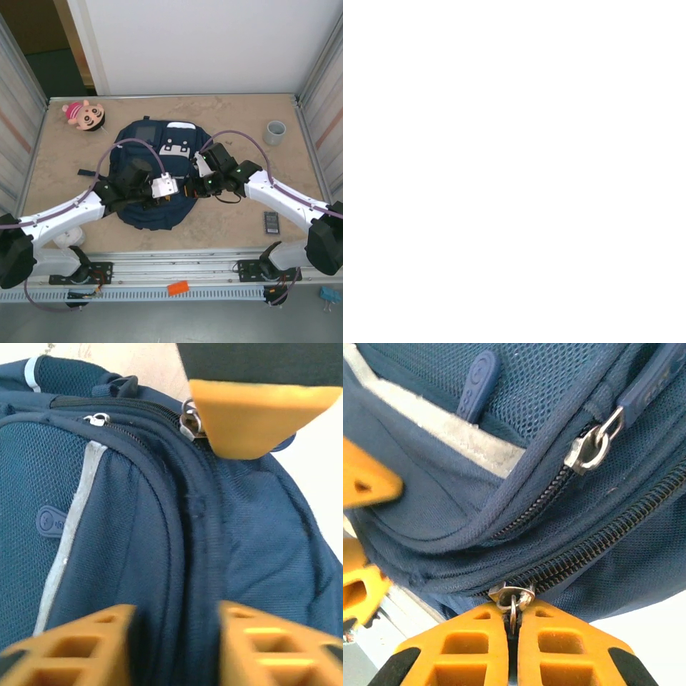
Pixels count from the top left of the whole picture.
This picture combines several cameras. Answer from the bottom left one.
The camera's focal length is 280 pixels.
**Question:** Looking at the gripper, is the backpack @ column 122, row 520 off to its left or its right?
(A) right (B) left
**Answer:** B

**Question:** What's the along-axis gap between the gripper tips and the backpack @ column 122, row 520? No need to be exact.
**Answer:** 1 inch.

